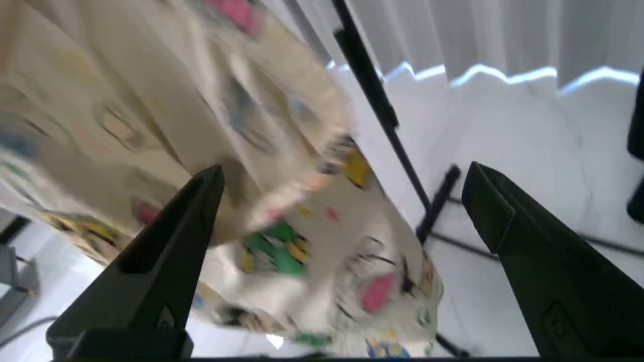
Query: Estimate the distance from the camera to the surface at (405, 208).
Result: about 47.8 inches
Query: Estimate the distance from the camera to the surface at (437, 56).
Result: about 55.5 inches
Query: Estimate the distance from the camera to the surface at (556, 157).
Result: about 40.8 inches
